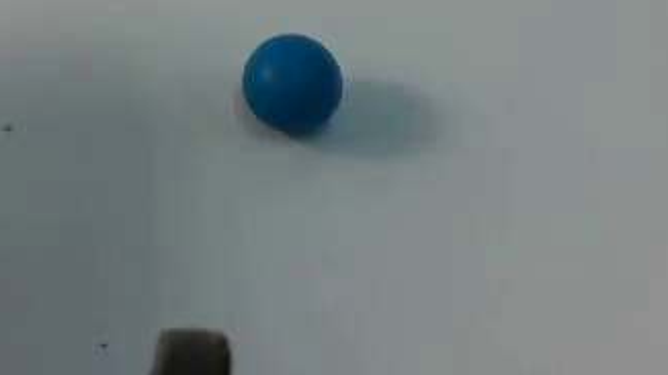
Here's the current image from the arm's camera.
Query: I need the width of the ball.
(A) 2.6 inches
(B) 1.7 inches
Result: (B) 1.7 inches
